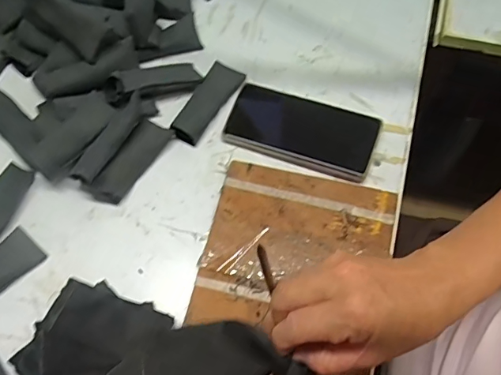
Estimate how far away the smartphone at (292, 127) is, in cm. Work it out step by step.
Opposite edges: (230, 111), (373, 152)
True size across the line of sight ~ 16.0 cm
Size in the image = sqrt((373 - 230)**2 + (152 - 111)**2) = 149 px
Focal length ~ 460 px
Depth = focal length * true size / size in the image = 460 * 16.0 / 149 = 49.4 cm
